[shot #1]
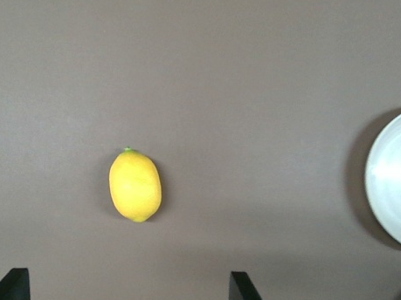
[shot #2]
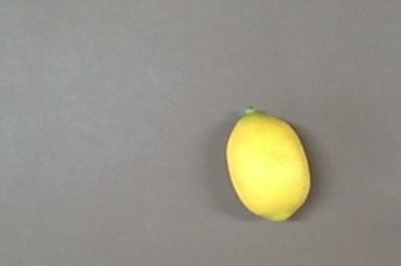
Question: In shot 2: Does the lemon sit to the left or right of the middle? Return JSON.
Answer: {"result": "right"}

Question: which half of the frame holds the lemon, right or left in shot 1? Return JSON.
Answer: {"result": "left"}

